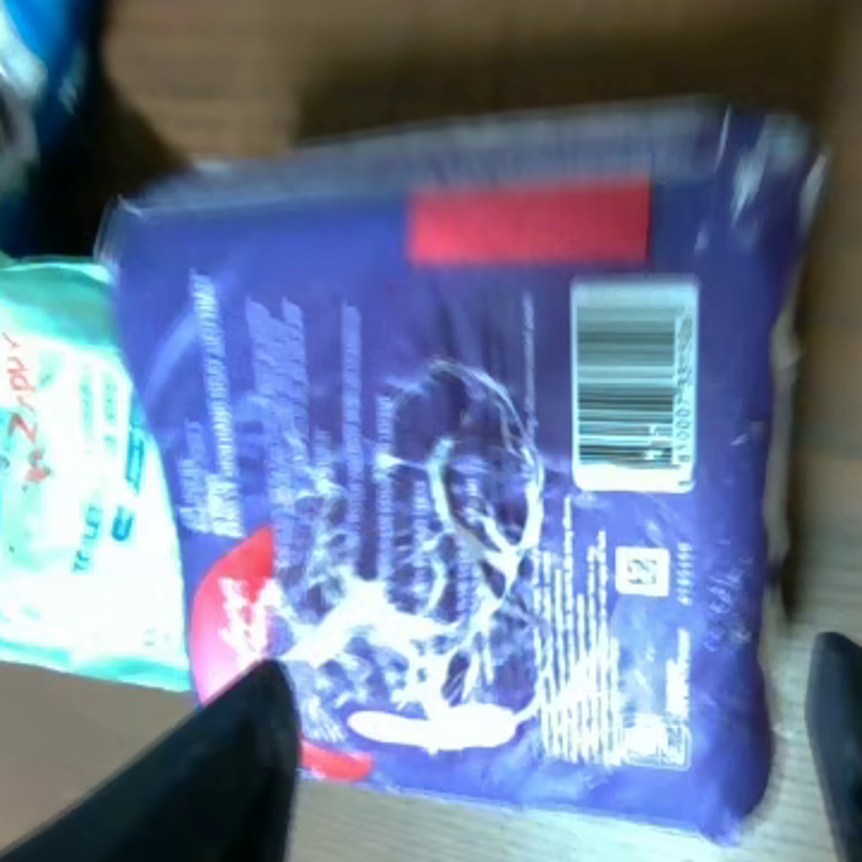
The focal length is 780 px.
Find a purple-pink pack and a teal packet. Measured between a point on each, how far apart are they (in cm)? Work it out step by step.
Purple-pink pack: pixel (451, 334), depth ≈ 12.4 cm
Teal packet: pixel (51, 573), depth ≈ 19.6 cm
Gap in the image plane ≈ 12.1 cm
Depth gap = 19.6 - 12.4 = 7.2 cm
Distance = √(gap in the image plane² + depth gap²) = √(12.1² + 7.2²) = 14.1 cm
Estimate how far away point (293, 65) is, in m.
0.180
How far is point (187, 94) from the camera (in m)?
0.190
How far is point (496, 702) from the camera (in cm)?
14.0
